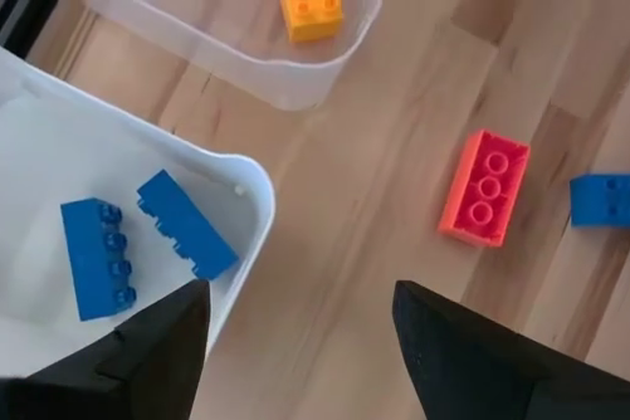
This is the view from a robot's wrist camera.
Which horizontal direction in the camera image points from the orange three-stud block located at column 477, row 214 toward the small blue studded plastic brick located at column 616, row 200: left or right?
Right
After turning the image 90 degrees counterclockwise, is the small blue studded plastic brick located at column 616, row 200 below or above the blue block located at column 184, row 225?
Above
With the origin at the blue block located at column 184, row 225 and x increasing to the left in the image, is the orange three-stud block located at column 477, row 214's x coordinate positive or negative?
Negative
